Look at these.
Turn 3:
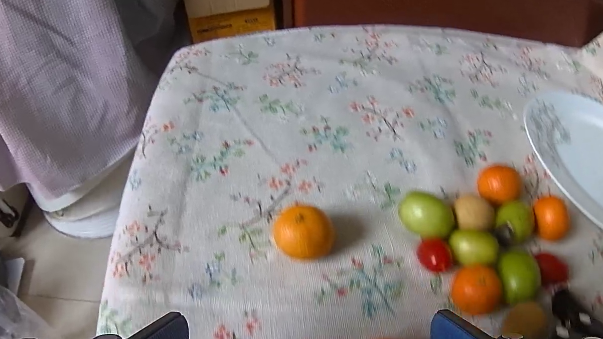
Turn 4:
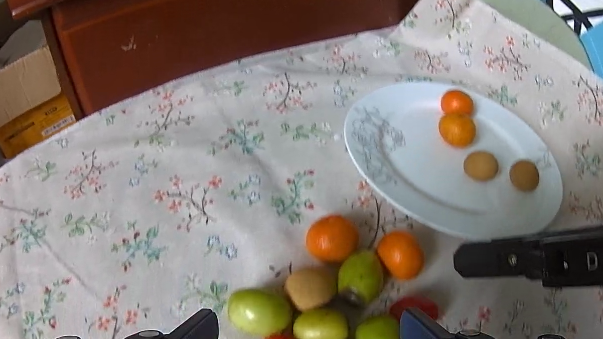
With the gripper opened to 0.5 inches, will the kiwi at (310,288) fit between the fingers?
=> Nope
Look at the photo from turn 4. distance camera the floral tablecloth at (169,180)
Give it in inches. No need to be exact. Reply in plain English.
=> It's roughly 11 inches from the lens.
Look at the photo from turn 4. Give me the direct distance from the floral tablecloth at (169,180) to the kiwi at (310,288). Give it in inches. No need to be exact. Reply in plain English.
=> Roughly 6 inches in a straight line.
